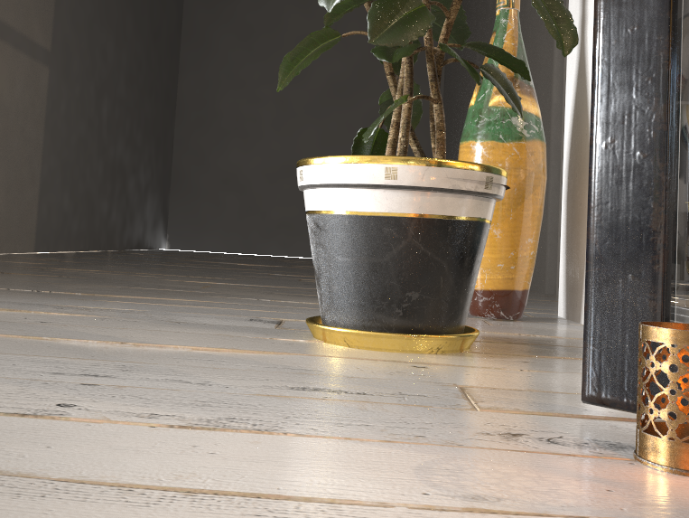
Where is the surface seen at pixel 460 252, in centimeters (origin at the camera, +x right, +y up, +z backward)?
(18, 1, -126)

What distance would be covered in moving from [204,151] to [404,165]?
6.82 metres

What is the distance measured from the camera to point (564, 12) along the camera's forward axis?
4.02 feet

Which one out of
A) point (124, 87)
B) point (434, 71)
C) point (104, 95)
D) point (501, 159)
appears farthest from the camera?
point (124, 87)

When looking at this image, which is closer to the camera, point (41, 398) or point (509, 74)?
point (41, 398)

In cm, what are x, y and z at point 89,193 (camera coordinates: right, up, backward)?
(-175, 45, -543)

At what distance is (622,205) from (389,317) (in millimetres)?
502

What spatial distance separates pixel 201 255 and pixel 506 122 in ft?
15.2

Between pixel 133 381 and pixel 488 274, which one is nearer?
pixel 133 381

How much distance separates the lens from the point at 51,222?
4.79m

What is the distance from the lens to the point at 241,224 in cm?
780

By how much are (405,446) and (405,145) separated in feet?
2.44

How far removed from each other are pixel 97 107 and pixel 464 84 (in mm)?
2785

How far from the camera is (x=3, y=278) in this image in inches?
91.1

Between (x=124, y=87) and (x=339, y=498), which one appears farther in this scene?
(x=124, y=87)

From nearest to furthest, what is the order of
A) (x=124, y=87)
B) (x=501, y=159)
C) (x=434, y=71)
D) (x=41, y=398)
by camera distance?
(x=41, y=398) → (x=434, y=71) → (x=501, y=159) → (x=124, y=87)

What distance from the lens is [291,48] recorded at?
776cm

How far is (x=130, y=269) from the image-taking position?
3.30 m

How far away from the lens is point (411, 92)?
52.5 inches

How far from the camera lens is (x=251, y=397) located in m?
0.82

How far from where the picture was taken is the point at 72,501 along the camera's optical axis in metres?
0.48

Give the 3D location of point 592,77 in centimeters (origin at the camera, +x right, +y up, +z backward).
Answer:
(26, 19, -84)

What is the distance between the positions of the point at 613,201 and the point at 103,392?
55 centimetres
